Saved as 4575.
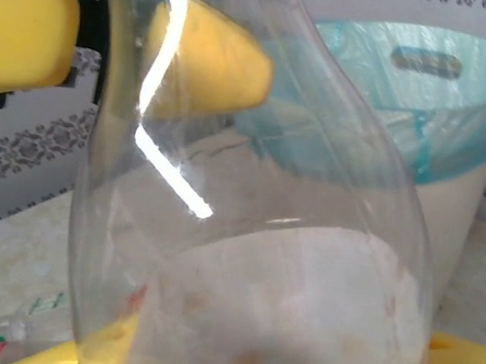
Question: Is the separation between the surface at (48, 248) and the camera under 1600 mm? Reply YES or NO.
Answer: YES

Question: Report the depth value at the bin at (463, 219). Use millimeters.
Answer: about 389 mm

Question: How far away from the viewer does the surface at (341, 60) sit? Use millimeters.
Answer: about 521 mm

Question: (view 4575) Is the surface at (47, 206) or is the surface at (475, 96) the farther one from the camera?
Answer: the surface at (47, 206)

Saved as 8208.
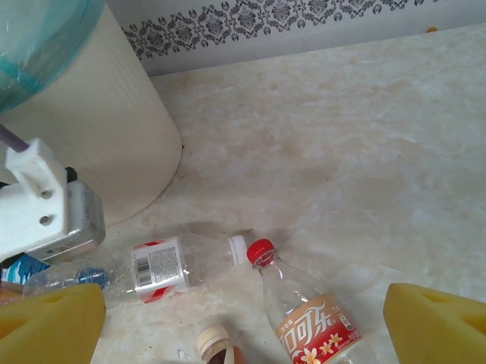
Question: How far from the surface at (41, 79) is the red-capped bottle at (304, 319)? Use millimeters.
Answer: about 300 mm

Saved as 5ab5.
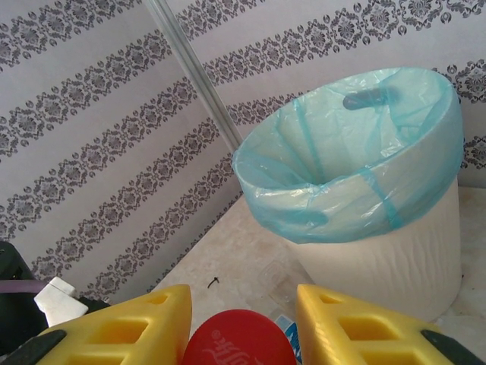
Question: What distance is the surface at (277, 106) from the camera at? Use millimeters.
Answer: about 759 mm

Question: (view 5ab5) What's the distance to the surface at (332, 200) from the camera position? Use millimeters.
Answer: about 275 mm

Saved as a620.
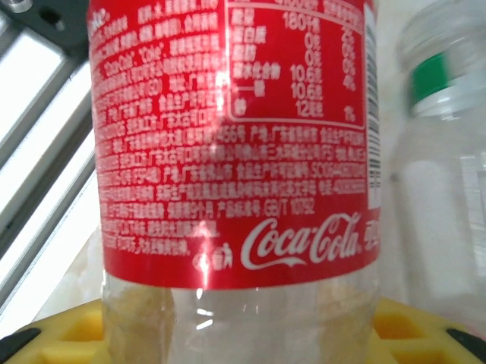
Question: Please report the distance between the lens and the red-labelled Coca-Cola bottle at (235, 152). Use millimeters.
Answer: about 49 mm

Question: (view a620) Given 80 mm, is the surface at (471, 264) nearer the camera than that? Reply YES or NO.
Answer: NO

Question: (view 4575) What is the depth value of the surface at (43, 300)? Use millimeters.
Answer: about 498 mm

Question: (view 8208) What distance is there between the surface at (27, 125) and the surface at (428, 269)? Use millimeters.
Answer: about 405 mm

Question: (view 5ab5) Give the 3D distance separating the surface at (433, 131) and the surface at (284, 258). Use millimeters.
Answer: about 434 mm

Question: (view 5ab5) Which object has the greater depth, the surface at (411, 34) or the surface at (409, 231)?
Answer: the surface at (411, 34)

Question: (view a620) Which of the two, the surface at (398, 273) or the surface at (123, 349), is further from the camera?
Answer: the surface at (398, 273)

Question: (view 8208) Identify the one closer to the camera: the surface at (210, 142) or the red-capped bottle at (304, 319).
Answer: the red-capped bottle at (304, 319)

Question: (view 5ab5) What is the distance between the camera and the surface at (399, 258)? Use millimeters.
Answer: about 329 mm

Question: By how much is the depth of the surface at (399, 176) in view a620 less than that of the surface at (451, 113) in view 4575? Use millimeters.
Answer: 123 mm

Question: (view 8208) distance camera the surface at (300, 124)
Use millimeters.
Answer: about 441 mm

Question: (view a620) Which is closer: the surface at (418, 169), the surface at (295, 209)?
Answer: the surface at (295, 209)

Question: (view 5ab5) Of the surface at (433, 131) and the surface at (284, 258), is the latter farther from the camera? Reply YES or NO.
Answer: YES

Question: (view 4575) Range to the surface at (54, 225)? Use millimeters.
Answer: about 710 mm

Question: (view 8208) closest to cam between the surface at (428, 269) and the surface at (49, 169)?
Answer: the surface at (49, 169)

